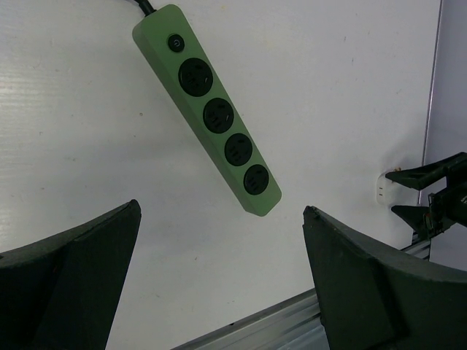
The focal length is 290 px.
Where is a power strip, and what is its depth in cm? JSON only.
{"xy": [164, 36], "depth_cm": 25.8}
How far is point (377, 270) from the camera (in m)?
0.074
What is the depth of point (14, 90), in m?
0.229
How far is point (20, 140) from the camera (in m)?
0.236
